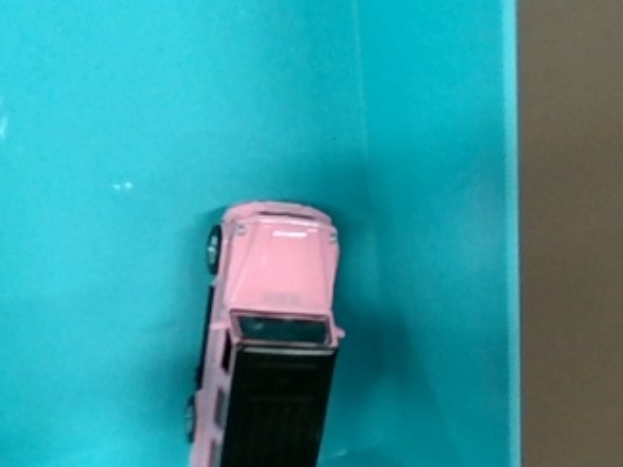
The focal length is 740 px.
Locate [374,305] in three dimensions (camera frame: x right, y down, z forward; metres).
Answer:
(0.028, 0.034, 0.346)

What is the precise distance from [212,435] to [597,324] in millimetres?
212

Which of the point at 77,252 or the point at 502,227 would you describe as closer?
the point at 502,227

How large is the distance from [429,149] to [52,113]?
14.8 cm

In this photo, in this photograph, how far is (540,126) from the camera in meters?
0.362

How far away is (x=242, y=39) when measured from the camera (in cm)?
31.0

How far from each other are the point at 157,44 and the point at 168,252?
87 millimetres

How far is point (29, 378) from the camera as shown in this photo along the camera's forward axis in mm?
310

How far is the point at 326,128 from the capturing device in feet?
1.077

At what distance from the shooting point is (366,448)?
36.0 cm

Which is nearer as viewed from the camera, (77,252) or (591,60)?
(77,252)

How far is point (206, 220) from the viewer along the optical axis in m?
0.321

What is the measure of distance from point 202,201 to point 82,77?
7.1cm

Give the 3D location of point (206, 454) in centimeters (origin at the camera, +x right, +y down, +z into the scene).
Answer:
(-4.5, 9.6, 31.0)

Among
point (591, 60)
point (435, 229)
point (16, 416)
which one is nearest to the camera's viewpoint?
point (435, 229)

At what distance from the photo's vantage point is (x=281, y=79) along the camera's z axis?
12.51 inches

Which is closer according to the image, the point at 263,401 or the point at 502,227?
the point at 502,227

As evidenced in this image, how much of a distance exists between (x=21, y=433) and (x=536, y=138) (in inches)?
10.74

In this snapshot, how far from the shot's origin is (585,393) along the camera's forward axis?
1.333 feet

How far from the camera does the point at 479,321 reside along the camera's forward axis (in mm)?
272

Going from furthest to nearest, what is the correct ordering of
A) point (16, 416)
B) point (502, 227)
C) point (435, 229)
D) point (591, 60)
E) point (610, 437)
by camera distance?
1. point (610, 437)
2. point (591, 60)
3. point (16, 416)
4. point (435, 229)
5. point (502, 227)

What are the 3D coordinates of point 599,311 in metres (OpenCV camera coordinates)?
(0.144, 0.041, 0.396)

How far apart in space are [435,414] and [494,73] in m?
0.143
